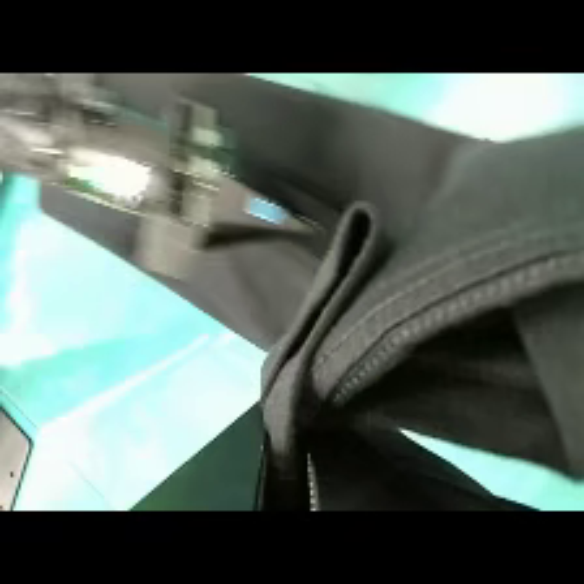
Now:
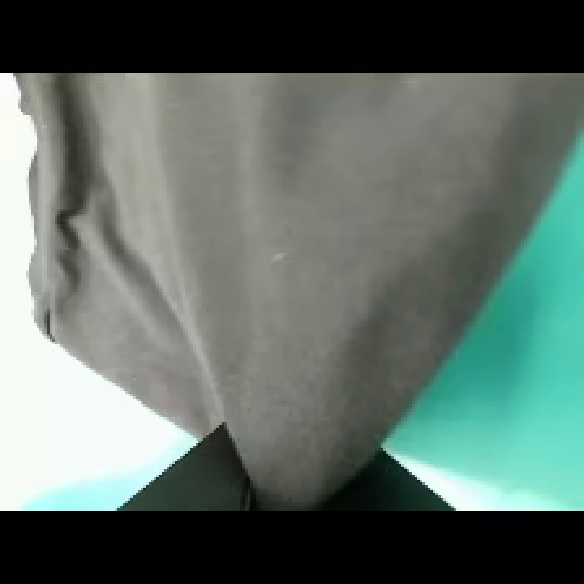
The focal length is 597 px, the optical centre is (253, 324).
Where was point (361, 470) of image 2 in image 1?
on the gripper
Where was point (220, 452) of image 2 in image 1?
on the gripper
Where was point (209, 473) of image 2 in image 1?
on the gripper
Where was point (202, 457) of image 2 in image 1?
on the gripper
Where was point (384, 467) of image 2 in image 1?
on the gripper
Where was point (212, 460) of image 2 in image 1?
on the gripper
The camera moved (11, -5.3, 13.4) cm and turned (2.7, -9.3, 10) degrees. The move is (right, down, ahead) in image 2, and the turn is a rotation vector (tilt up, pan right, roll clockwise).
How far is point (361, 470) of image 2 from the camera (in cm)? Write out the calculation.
Same point in image 1: it moves with the camera, so can't triangulate
Depth ≈ 11.7 cm
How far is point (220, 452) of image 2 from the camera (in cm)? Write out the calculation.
Same point in image 1: it moves with the camera, so can't triangulate
Depth ≈ 12.7 cm
